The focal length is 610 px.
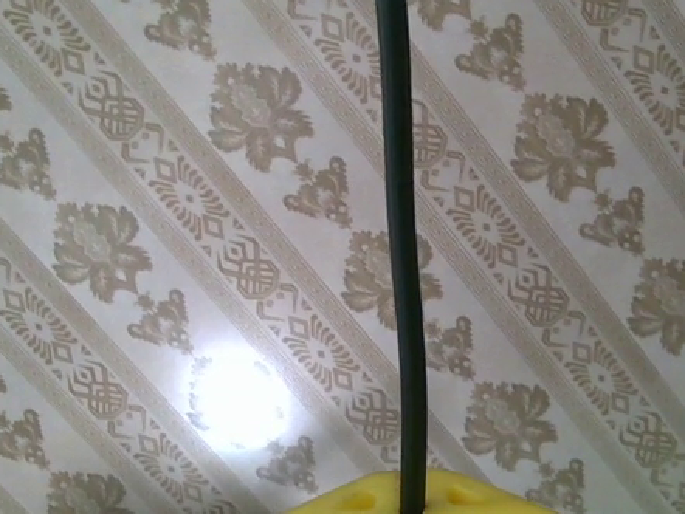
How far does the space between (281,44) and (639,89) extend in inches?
8.96

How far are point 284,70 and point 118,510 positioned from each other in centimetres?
33.5

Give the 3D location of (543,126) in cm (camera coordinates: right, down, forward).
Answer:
(12.8, -8.4, 37.8)

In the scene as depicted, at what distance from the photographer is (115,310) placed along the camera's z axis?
427 mm

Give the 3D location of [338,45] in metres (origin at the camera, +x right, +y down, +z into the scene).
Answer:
(-0.002, -0.132, 0.383)

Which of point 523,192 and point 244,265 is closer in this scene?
point 523,192

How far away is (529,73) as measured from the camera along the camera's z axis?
0.373 meters

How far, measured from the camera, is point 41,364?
1.441ft

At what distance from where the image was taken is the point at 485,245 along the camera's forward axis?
39.5cm

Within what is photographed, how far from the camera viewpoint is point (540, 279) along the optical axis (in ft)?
1.295

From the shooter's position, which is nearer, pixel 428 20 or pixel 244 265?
pixel 428 20

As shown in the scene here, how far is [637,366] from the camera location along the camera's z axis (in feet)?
1.304

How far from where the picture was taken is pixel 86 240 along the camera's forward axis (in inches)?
16.57

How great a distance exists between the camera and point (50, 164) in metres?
0.414

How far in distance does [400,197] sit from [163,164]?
36.4 cm

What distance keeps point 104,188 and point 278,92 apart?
0.431 ft

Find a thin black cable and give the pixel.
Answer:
(394, 211)
